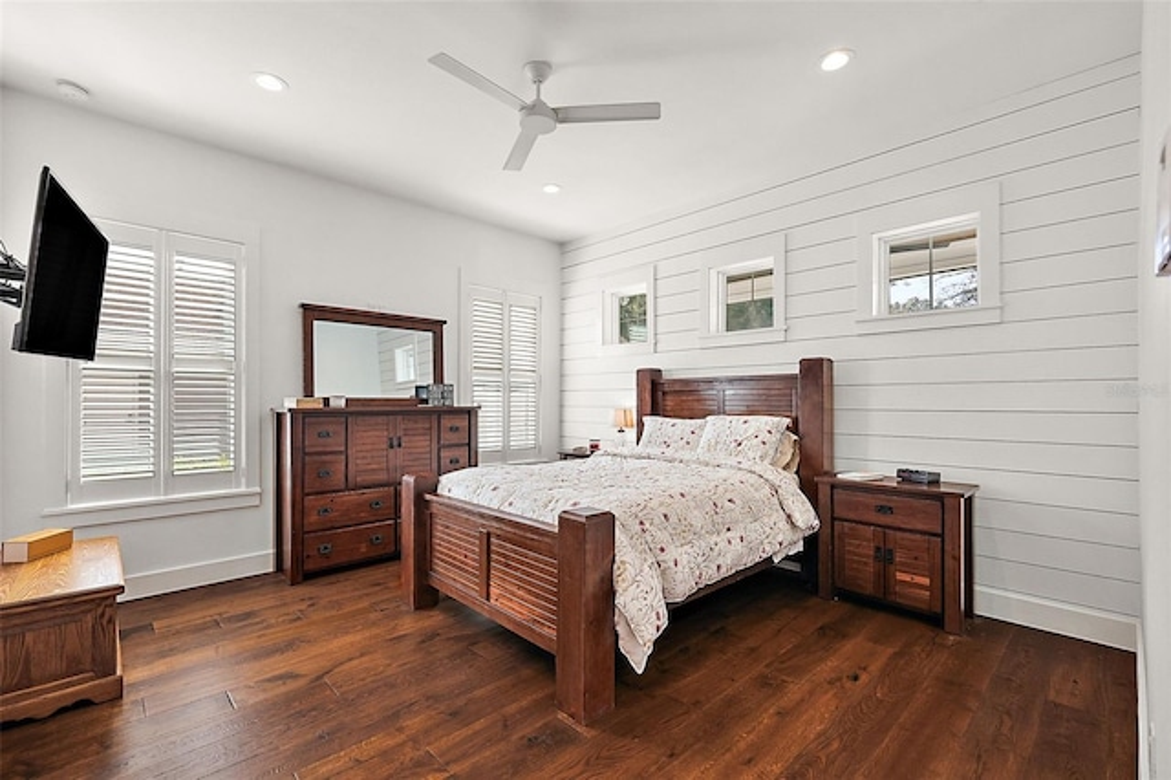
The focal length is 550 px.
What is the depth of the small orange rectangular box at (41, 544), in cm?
270.9
